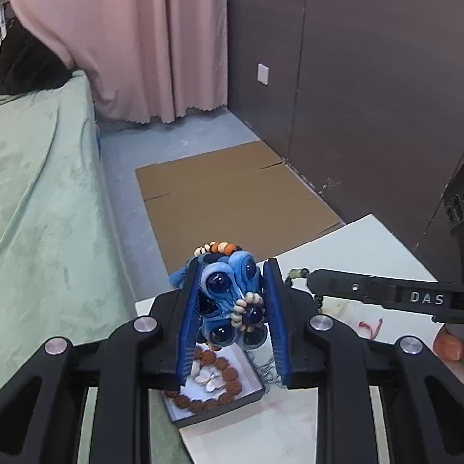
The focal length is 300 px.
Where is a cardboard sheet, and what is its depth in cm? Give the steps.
Position in the image: (240, 196)
Edge pixels: (152, 225), (309, 188)
Apparent size = √((309 - 152)² + (225 - 188)²) = 161 px
True size ≈ 69.0 cm
Distance from the camera = focal length × true size / apparent size = 300 × 69.0 / 161 = 128.6 cm
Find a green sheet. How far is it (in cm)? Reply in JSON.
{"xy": [10, 257], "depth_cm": 43.3}
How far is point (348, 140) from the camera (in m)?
1.02
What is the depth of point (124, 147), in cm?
157.4
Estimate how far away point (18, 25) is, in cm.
106.9
